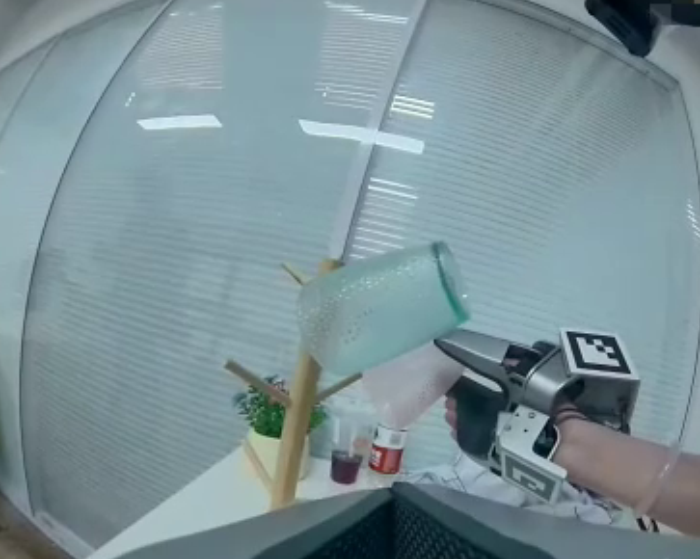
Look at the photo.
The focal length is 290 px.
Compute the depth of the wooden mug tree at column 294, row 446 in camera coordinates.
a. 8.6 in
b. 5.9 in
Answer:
a
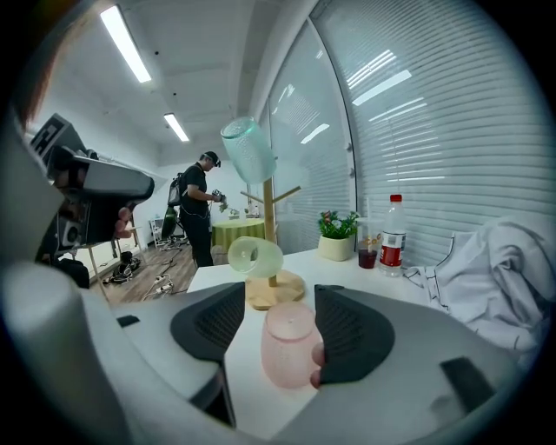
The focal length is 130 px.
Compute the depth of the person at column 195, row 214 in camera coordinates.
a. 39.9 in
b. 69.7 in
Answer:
a
